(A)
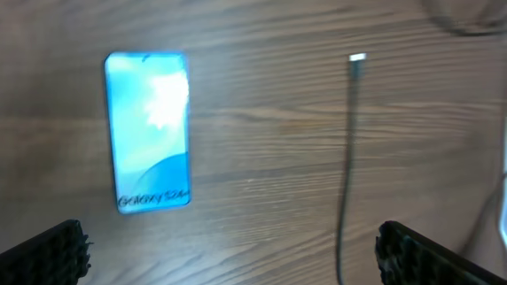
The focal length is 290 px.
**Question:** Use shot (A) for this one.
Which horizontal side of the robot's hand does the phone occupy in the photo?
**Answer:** left

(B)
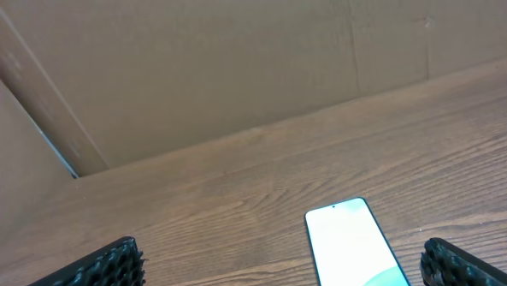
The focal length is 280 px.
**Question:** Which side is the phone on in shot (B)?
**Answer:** right

